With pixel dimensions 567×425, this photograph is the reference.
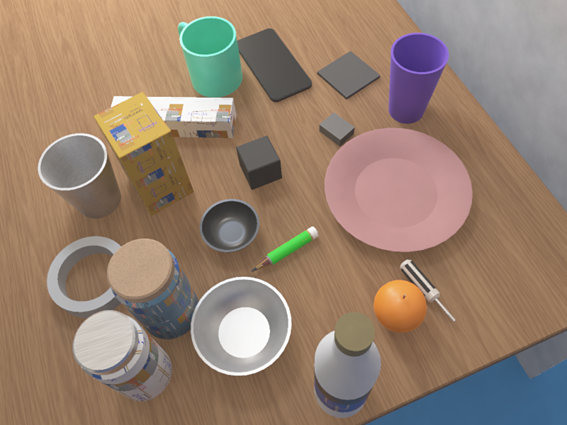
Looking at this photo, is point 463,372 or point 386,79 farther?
point 386,79

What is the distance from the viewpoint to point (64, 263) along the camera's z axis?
0.67 m

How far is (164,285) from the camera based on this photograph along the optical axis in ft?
1.71

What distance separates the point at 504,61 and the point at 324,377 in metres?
0.72

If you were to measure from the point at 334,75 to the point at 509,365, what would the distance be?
89.5 centimetres

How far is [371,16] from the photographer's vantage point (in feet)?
2.92

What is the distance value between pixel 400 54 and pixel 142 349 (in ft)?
1.68

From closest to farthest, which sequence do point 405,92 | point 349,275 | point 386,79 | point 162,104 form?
point 349,275, point 405,92, point 162,104, point 386,79

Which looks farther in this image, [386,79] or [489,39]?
[489,39]

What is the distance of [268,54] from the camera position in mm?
848

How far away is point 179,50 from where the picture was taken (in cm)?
87.4

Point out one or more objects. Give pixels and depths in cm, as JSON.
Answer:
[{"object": "screwdriver", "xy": [423, 284], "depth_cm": 63.3}, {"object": "box", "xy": [146, 151], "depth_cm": 61.8}, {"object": "cup", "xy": [79, 168], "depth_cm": 71.5}]

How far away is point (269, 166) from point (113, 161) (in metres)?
0.24

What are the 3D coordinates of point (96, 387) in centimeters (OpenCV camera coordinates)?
(-21.8, 20.5, 61.0)

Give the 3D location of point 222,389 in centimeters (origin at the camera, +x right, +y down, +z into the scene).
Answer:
(-7.0, 20.4, 60.2)

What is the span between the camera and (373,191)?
0.72m

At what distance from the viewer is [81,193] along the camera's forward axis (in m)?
0.65

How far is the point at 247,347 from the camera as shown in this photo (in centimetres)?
62.1
